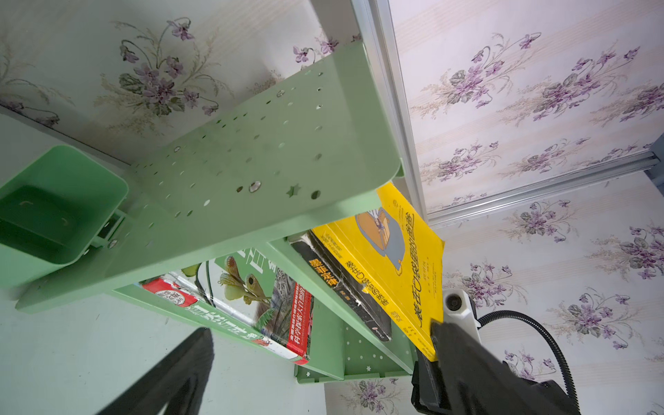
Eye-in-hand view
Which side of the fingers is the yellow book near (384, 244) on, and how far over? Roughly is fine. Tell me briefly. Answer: 2 in right, approximately.
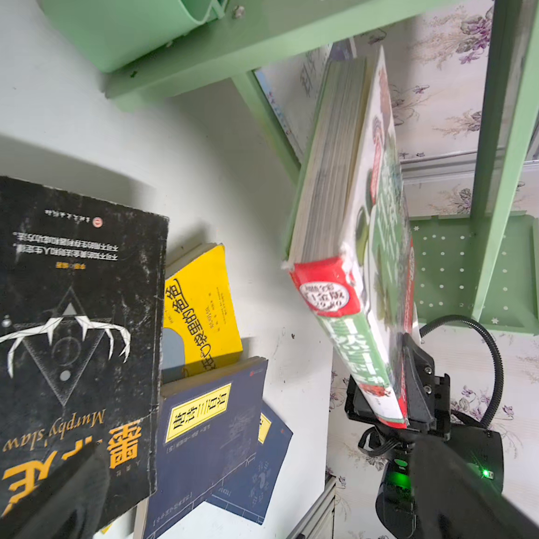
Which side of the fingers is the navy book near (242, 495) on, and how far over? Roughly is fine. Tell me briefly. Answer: 1 in left, approximately.
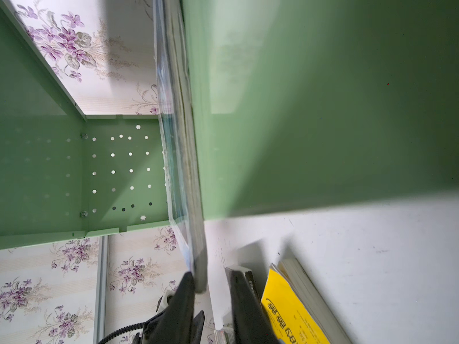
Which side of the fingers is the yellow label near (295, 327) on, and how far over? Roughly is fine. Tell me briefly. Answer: 4 in right, approximately.
